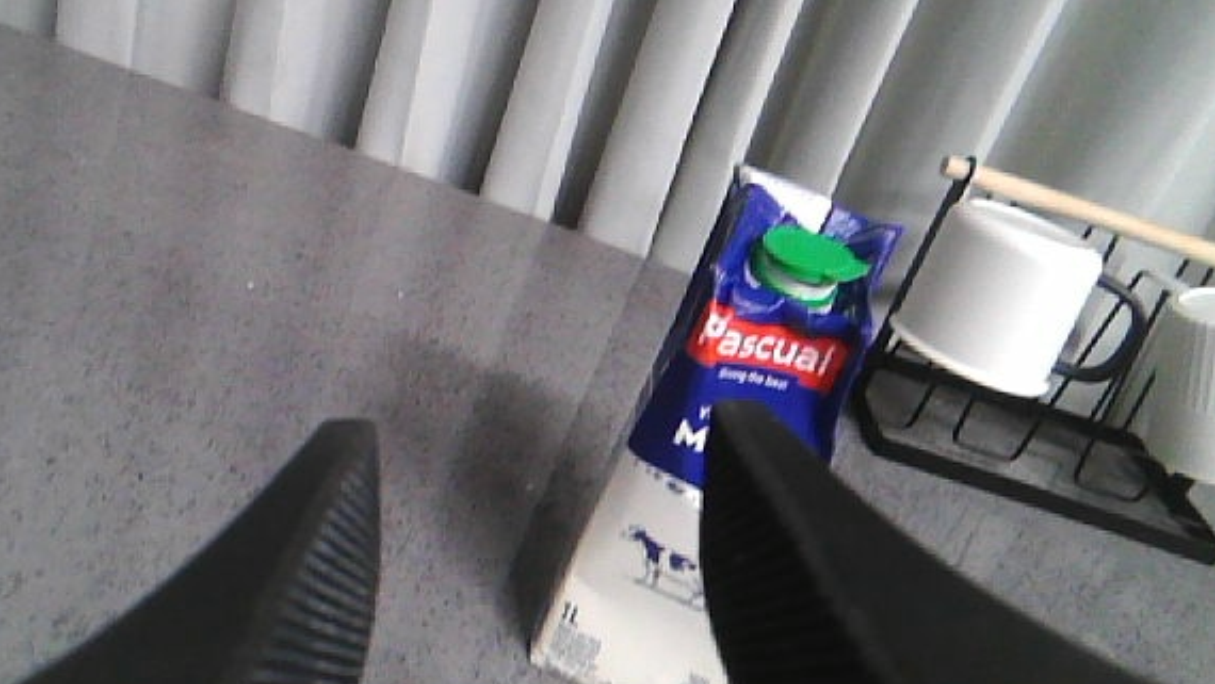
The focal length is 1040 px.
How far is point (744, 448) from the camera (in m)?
0.106
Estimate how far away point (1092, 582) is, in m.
0.592
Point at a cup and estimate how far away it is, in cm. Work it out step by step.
Pixel: (1002, 284)
Edge pixels: (926, 259), (1126, 360)
Span in pixels = sqrt((1126 - 926)^2 + (360 - 259)^2) = 224 px
Physical span: about 12.8 cm
Distance = focal length * physical span / span in pixels = 1040 * 12.8 / 224 = 59.4 cm
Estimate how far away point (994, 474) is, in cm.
65.5
